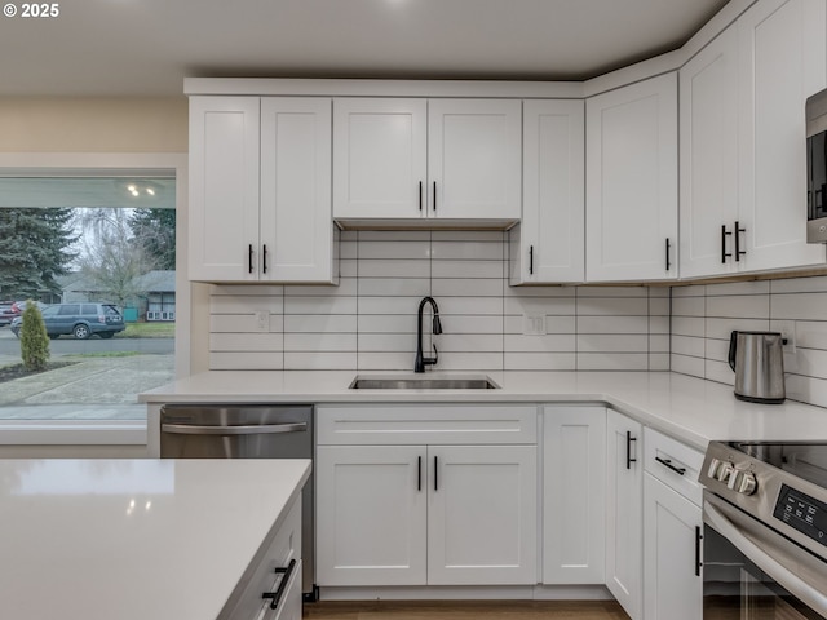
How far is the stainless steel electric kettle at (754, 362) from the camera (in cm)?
177.9
